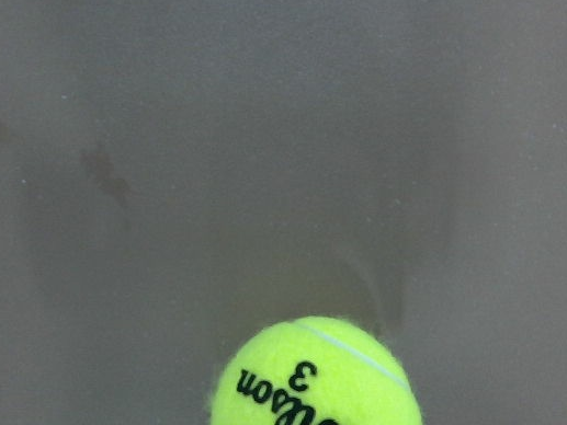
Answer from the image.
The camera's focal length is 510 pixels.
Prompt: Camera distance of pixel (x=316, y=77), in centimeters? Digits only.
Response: 19.2

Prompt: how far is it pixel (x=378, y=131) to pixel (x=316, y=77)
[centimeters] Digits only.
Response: 3.2

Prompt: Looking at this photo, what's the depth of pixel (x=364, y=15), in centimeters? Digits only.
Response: 19.0

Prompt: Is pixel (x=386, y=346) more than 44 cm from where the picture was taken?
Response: no

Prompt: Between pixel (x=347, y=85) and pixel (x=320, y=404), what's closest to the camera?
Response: pixel (x=320, y=404)

